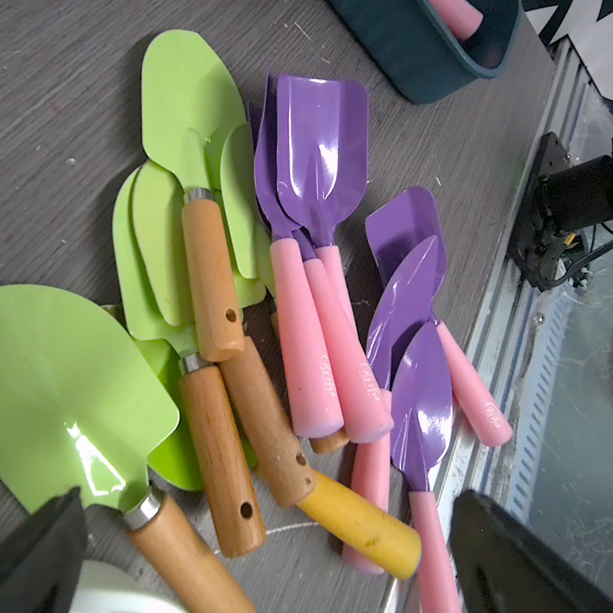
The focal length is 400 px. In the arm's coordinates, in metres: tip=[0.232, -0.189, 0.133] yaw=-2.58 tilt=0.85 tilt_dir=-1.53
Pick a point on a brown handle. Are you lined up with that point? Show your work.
Brown handle: at (240, 529)
Going straight down, the gripper lands at: (152, 463)
Offset right in the image ≈ 0.033 m
Offset up in the image ≈ -0.026 m
Image right, in the arm's axes = (cos(yaw), sin(yaw)) = (cos(-2.58), sin(-2.58)) = (-0.846, -0.533)
Image up, in the arm's axes = (-sin(yaw), cos(yaw)) = (0.533, -0.846)
Move = offset right * image right + offset up * image up = 0.033 * (-0.846, -0.533) + (-0.026) * (0.533, -0.846) = (-0.042, 0.004) m
Target = tip + move = (0.232, -0.189) + (-0.042, 0.004) = (0.190, -0.185) m
Distance to move = sqrt((-0.042)^2 + 0.004^2) = 0.042 m
Lined up (within 0.02 m)? 0.042 >= 0.02, so no
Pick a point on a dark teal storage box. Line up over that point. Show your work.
Dark teal storage box: at (391, 18)
Going straight down, the gripper lands at: (152, 463)
Offset right in the image ≈ 0.155 m
Offset up in the image ≈ 0.283 m
Image right, in the arm's axes = (cos(yaw), sin(yaw)) = (cos(-2.58), sin(-2.58)) = (-0.846, -0.533)
Image up, in the arm's axes = (-sin(yaw), cos(yaw)) = (0.533, -0.846)
Move = offset right * image right + offset up * image up = 0.155 * (-0.846, -0.533) + 0.283 * (0.533, -0.846) = (0.020, -0.322) m
Target = tip + move = (0.232, -0.189) + (0.020, -0.322) = (0.252, -0.511) m
Distance to move = sqrt(0.020^2 + (-0.322)^2) = 0.323 m
Lined up to begin with (within 0.02 m)? 0.323 >= 0.02, so no
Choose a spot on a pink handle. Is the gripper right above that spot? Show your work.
Pink handle: at (316, 410)
Going straight down, the gripper lands at: (152, 463)
Offset right in the image ≈ 0.069 m
Offset up in the image ≈ 0.021 m
Image right, in the arm's axes = (cos(yaw), sin(yaw)) = (cos(-2.58), sin(-2.58)) = (-0.846, -0.533)
Image up, in the arm's axes = (-sin(yaw), cos(yaw)) = (0.533, -0.846)
Move = offset right * image right + offset up * image up = 0.069 * (-0.846, -0.533) + 0.021 * (0.533, -0.846) = (-0.047, -0.055) m
Target = tip + move = (0.232, -0.189) + (-0.047, -0.055) = (0.185, -0.244) m
Distance to move = sqrt((-0.047)^2 + (-0.055)^2) = 0.072 m
Lined up (within 0.02 m)? 0.072 >= 0.02, so no
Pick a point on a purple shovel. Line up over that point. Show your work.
Purple shovel: at (323, 132)
Going straight down, the gripper lands at: (152, 463)
Offset right in the image ≈ 0.095 m
Offset up in the image ≈ 0.180 m
Image right, in the arm's axes = (cos(yaw), sin(yaw)) = (cos(-2.58), sin(-2.58)) = (-0.846, -0.533)
Image up, in the arm's axes = (-sin(yaw), cos(yaw)) = (0.533, -0.846)
Move = offset right * image right + offset up * image up = 0.095 * (-0.846, -0.533) + 0.180 * (0.533, -0.846) = (0.016, -0.203) m
Target = tip + move = (0.232, -0.189) + (0.016, -0.203) = (0.248, -0.392) m
Distance to move = sqrt(0.016^2 + (-0.203)^2) = 0.204 m
Lined up to begin with (within 0.02 m)? 0.204 >= 0.02, so no
